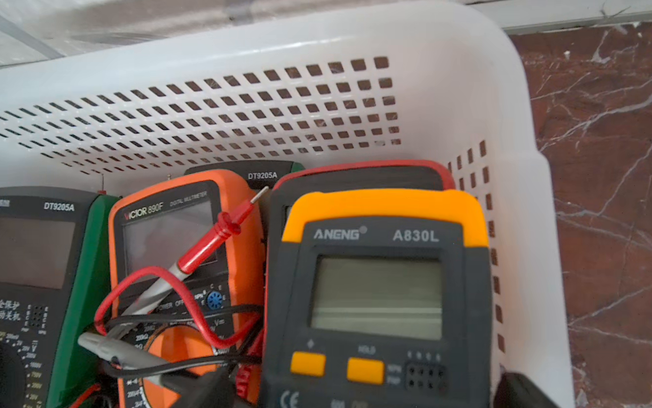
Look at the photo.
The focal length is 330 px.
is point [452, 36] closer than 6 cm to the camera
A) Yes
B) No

B

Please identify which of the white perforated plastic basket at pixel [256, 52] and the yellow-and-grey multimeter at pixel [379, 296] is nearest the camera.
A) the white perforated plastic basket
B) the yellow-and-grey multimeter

B

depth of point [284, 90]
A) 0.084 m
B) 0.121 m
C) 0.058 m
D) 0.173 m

D

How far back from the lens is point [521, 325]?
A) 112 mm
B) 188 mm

A

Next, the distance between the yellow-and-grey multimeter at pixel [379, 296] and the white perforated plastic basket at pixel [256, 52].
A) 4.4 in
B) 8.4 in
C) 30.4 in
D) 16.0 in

A

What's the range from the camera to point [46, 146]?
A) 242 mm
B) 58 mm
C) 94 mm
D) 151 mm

A

